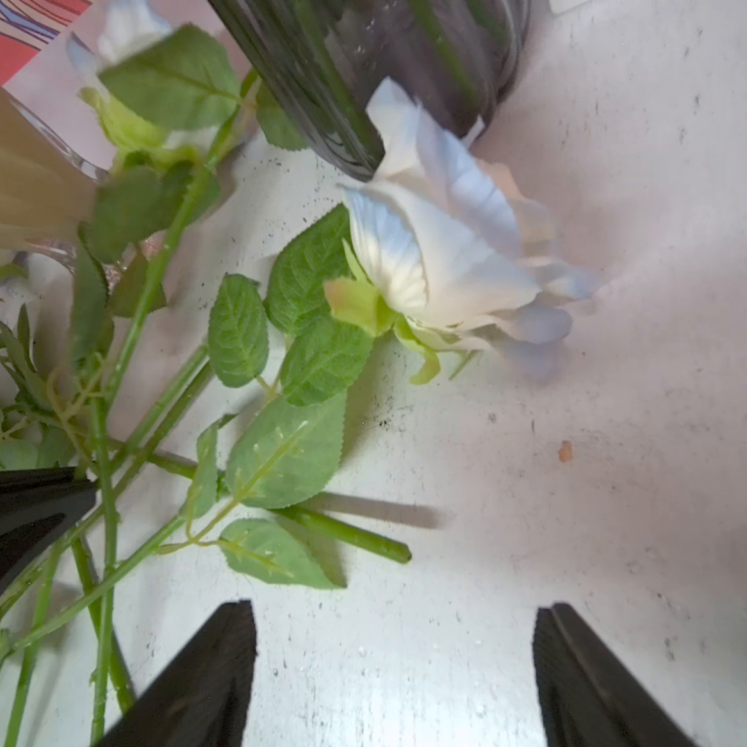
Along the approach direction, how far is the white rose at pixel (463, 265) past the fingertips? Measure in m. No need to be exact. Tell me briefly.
0.05 m or so.
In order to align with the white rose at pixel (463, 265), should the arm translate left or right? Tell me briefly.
Right for the white rose at pixel (463, 265).
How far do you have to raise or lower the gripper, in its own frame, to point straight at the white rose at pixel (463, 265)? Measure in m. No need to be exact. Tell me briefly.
0.06 m up in the tool frame.
